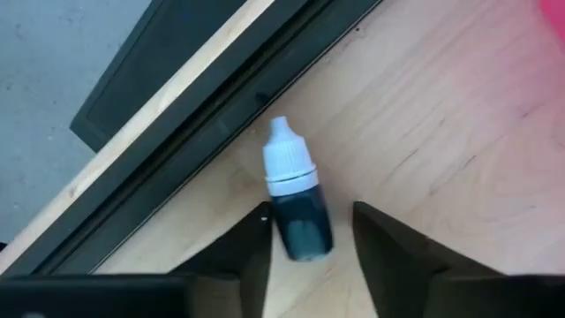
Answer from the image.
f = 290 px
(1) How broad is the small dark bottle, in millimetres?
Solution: 16
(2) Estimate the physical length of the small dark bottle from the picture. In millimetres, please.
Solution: 48
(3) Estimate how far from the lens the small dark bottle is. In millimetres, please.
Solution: 89
